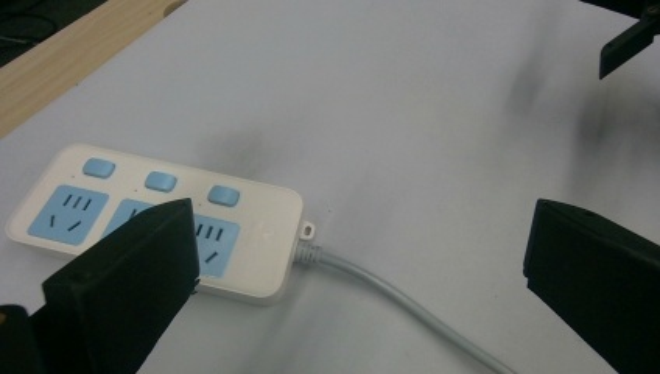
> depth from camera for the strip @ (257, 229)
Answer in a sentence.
The strip @ (257, 229) sits 207 millimeters from the camera.
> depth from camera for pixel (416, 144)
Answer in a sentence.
Pixel (416, 144) sits 282 millimeters from the camera.
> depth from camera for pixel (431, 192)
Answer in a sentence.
Pixel (431, 192) sits 261 millimeters from the camera.
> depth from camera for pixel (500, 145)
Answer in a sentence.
Pixel (500, 145) sits 288 millimeters from the camera.
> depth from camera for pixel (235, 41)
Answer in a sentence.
Pixel (235, 41) sits 325 millimeters from the camera.
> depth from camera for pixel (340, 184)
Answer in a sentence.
Pixel (340, 184) sits 259 millimeters from the camera.
